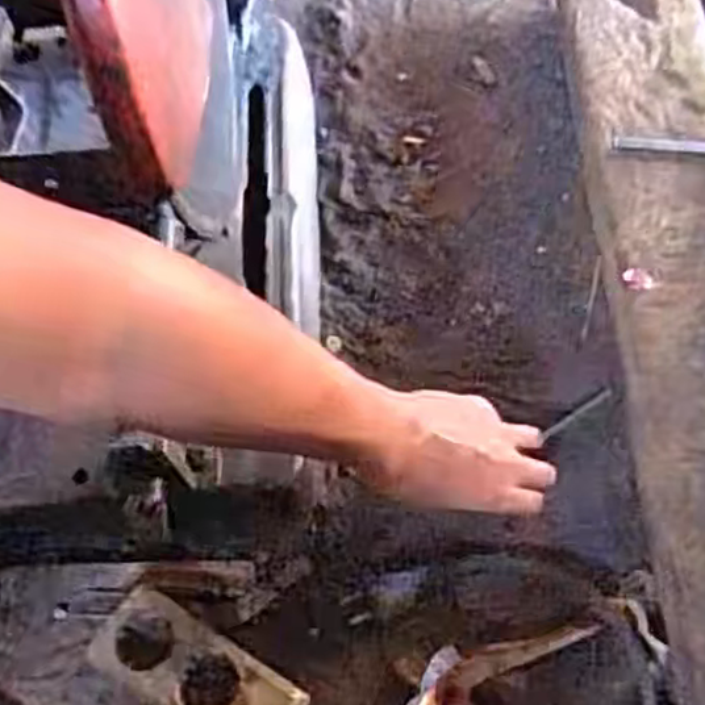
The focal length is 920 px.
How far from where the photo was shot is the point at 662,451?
0.618 m

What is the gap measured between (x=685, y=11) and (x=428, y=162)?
0.266 metres

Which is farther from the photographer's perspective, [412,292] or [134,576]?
[412,292]

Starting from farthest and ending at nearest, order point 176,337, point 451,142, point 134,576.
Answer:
point 451,142 → point 134,576 → point 176,337

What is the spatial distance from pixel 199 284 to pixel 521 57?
2.004 ft

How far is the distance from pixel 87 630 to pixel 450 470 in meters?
0.284

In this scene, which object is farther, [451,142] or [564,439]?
[451,142]

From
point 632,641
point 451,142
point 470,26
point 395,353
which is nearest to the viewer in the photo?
point 632,641

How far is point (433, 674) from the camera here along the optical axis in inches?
23.38

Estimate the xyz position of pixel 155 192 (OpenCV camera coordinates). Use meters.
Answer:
(-0.092, -0.075, 0.459)

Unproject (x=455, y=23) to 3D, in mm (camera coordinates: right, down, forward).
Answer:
(105, -323, 935)

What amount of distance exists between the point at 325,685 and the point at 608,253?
38.1cm

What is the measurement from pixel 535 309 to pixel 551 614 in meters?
0.255

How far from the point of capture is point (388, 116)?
87.5 centimetres

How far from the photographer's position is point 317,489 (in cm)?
67.0

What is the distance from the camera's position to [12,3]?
1.876 feet

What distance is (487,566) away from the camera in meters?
0.633

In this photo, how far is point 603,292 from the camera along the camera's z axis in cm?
69.6

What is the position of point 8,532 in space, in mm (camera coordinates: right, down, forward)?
(-248, 132, 688)

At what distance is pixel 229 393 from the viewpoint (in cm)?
40.7

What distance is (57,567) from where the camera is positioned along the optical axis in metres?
0.667

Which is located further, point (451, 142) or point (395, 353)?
point (451, 142)

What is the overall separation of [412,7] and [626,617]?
64.8 cm
